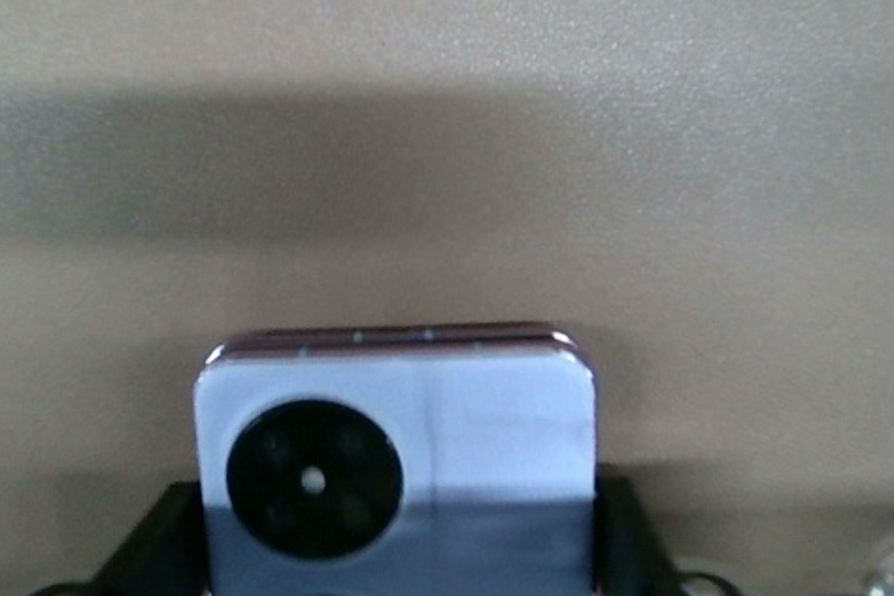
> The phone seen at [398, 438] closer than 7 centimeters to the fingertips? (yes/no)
yes
